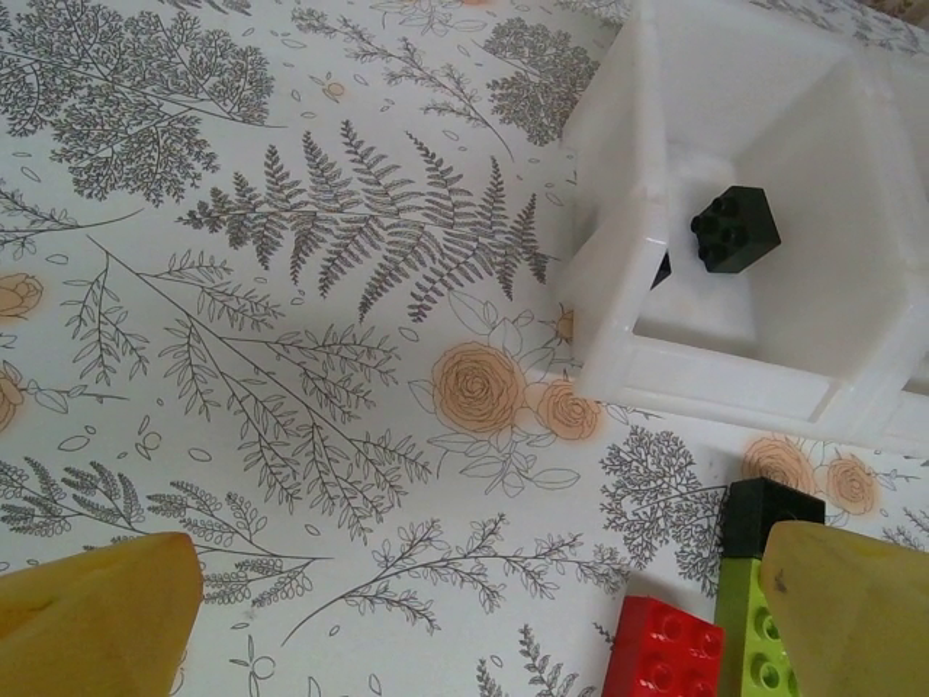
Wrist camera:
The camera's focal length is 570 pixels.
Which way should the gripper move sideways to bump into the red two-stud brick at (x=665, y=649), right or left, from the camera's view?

right

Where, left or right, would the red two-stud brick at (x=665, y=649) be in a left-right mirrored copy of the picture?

left

